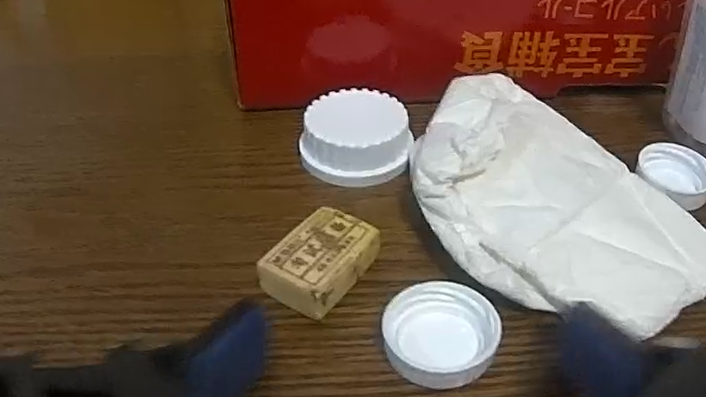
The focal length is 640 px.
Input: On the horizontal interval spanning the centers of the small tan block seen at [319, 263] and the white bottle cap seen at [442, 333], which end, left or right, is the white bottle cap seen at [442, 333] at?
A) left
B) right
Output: B
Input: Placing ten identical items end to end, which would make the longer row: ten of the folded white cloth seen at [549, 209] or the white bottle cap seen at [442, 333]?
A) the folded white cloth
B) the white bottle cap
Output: A
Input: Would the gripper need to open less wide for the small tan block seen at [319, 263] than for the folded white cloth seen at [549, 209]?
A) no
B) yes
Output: B
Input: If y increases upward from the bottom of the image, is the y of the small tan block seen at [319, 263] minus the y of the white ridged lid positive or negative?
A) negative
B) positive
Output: A
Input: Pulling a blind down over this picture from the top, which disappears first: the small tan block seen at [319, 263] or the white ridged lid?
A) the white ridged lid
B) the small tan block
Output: A
